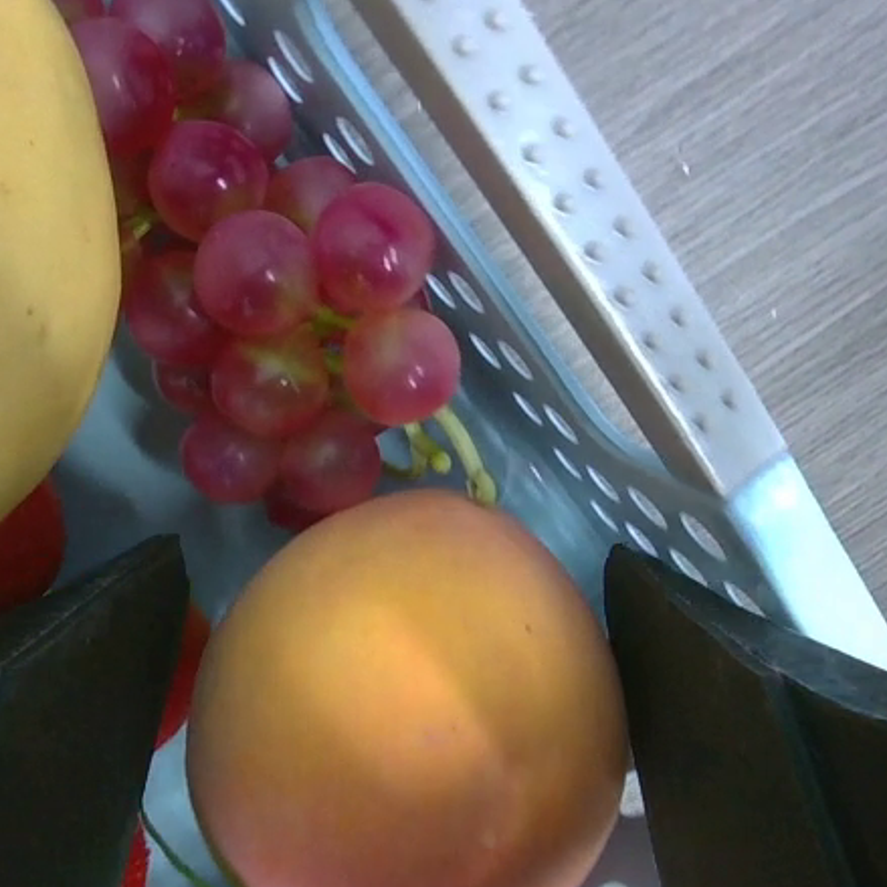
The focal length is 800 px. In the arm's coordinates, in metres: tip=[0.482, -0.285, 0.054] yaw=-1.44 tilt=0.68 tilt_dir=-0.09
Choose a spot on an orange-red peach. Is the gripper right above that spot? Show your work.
Orange-red peach: at (405, 726)
Where the gripper would land: (392, 554)
Error right in the picture ≈ -0.007 m
Error up in the picture ≈ -0.006 m
Picture right, in the arm's axes = (cos(yaw), sin(yaw)) = (cos(-1.44), sin(-1.44)) = (0.130, -0.991)
Picture up, in the arm's axes = (-sin(yaw), cos(yaw)) = (0.991, 0.130)
Move = error right · picture right + error up · picture up = -0.007 · (0.130, -0.991) + (-0.006) · (0.991, 0.130) = (-0.007, 0.006) m
Goal = tip + move = (0.482, -0.285) + (-0.007, 0.006) = (0.475, -0.279) m
Distance to move = √((-0.007)² + 0.006²) = 0.009 m
Lined up (within 0.02 m)? 0.009 < 0.02, so yes
